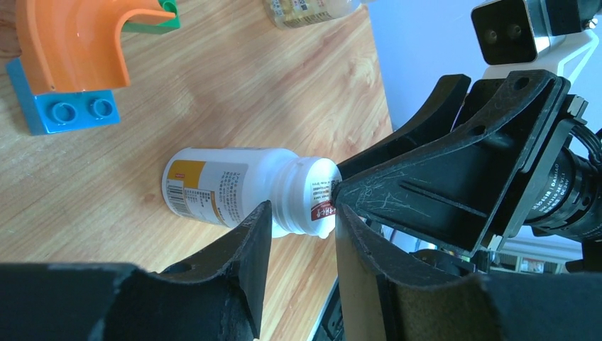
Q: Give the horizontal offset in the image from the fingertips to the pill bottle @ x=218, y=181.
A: left 4.7 cm
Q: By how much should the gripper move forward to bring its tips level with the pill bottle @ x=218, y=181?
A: 2.1 cm
